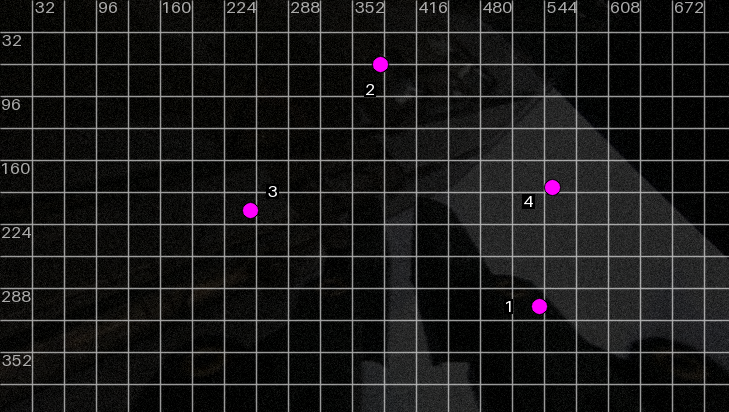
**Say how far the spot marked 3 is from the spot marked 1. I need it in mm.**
53

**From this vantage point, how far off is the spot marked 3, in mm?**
68

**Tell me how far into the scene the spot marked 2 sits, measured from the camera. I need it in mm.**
61

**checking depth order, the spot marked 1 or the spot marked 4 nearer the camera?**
spot marked 1

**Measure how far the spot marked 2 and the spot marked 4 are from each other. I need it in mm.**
259

